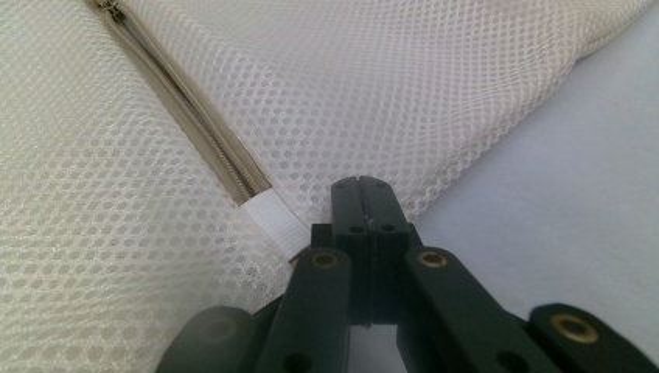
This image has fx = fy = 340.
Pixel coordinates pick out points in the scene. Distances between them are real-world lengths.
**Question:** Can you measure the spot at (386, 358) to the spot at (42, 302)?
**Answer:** That's roughly 9.0 centimetres.

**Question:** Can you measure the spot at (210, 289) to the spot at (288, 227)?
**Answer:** That's roughly 2.5 centimetres.

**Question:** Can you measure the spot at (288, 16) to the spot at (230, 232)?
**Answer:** That's roughly 13.8 centimetres.

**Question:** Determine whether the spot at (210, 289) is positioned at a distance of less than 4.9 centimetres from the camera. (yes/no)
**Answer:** no

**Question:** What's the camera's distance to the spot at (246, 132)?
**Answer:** 10.7 centimetres, roughly.

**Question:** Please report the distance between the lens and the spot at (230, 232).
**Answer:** It's about 8.9 centimetres away.

